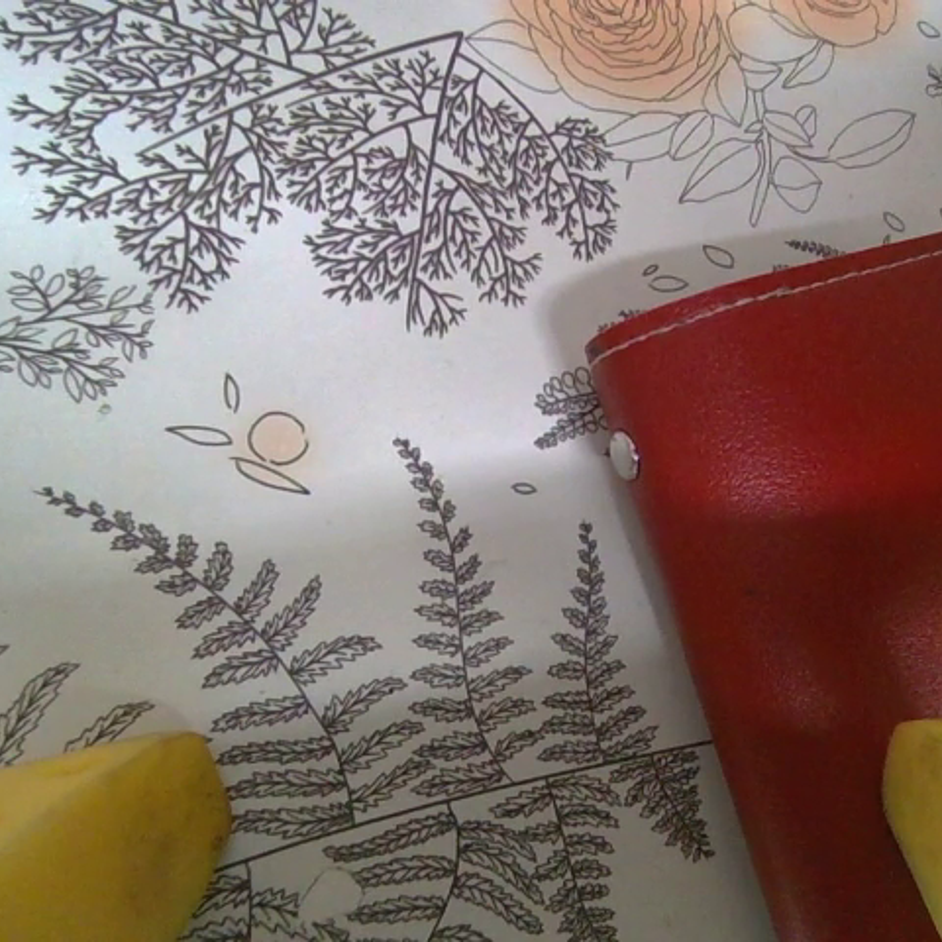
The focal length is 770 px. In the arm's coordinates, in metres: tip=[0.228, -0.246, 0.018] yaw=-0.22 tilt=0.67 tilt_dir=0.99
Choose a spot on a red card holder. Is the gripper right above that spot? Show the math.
Red card holder: pixel (870, 430)
Spot straight below the gripper: (549, 737)
Offset right in the picture ≈ 0.038 m
Offset up in the picture ≈ 0.040 m
Picture right, in the arm's axes = (cos(yaw), sin(yaw)) = (cos(-0.22), sin(-0.22)) = (0.976, -0.218)
Picture up, in the arm's axes = (-sin(yaw), cos(yaw)) = (0.218, 0.976)
Move = offset right × picture right + offset up × picture up = 0.038 × (0.976, -0.218) + 0.040 × (0.218, 0.976) = (0.046, 0.031) m
Goal = tip + move = (0.228, -0.246) + (0.046, 0.031) = (0.274, -0.215) m
Length of the move = √(0.046² + 0.031²) = 0.055 m
Lined up (within 0.02 m)? 0.055 ≥ 0.02, so no
